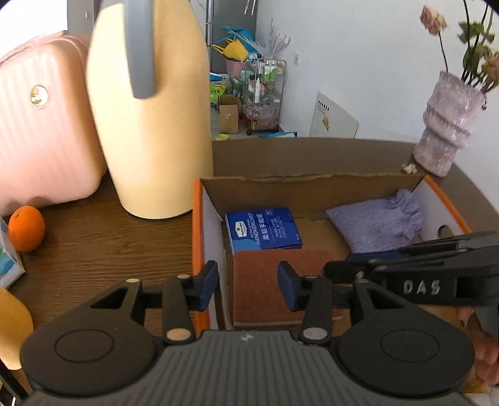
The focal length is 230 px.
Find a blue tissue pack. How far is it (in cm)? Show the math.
Pixel: (263, 228)
Endpoints: (228, 232), (296, 227)
Size in the image = √((296 − 228)² + (232 − 227)²) = 68 px
Actual size ≈ 7.4 cm
Depth = focal length × actual size / size in the image = 230 × 7.4 / 68 = 25.0 cm
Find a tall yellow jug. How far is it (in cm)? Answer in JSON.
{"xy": [149, 125], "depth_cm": 20.1}
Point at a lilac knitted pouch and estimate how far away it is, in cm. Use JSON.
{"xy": [377, 221], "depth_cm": 25.2}
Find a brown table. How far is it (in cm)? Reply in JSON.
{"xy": [93, 243], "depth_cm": 24.6}
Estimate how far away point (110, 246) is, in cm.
24.7
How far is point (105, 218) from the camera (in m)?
0.276
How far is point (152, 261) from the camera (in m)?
0.240
